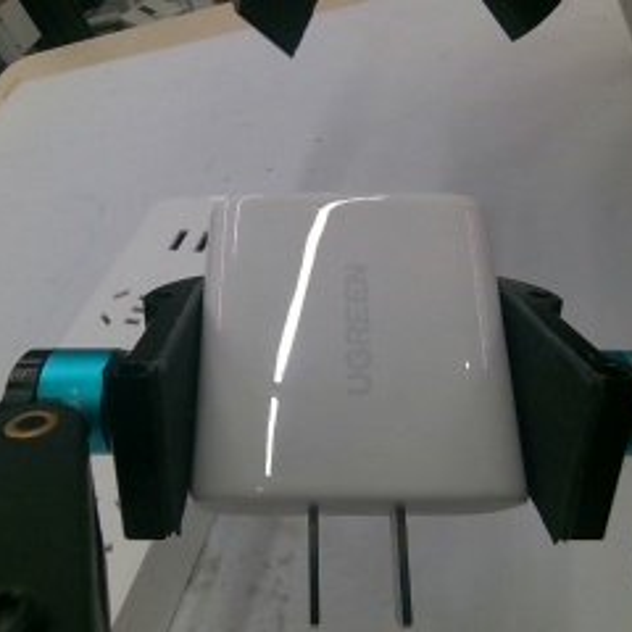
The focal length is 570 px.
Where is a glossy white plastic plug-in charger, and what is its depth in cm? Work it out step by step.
Location: (359, 414)
Opposite edges: (204, 354), (504, 354)
Size in pixels = 504 - 204 = 300 px
Real size ≈ 4.8 cm
Depth = focal length · real size / size in pixels = 570 · 4.8 / 300 = 9.1 cm
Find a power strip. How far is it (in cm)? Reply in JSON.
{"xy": [148, 567], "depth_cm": 17.3}
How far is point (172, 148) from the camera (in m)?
0.377
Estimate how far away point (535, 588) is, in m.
0.161
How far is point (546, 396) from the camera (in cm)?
8.2
